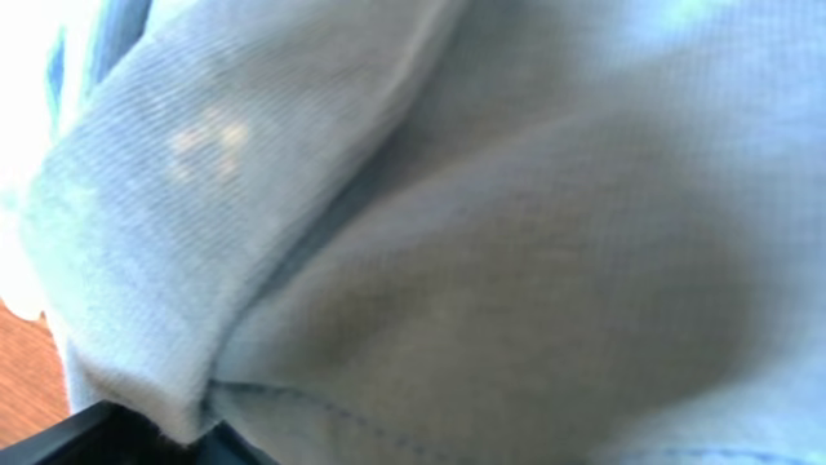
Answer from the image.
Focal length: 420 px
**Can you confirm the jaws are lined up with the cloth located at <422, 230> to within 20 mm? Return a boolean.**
false

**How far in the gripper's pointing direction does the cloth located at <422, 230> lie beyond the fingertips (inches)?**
0.5 in or so.

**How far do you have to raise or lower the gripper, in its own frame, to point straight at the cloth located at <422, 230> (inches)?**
It's 1.3 in up.

